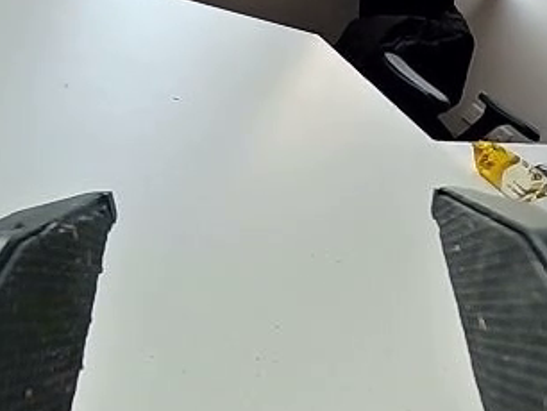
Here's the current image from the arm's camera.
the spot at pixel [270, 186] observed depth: 375 millimeters
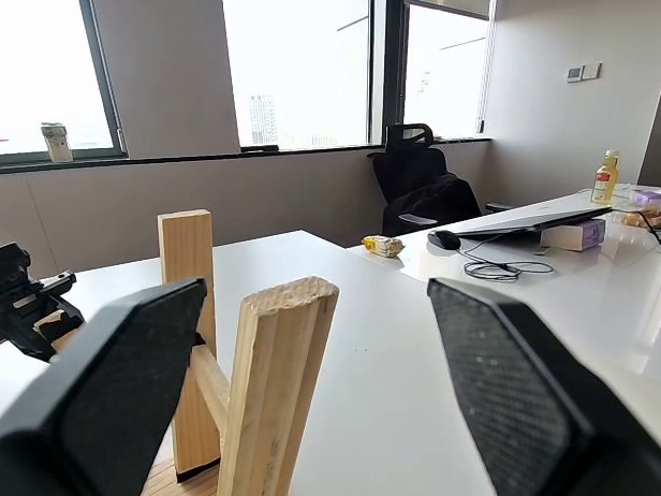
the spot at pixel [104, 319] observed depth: 68 millimeters
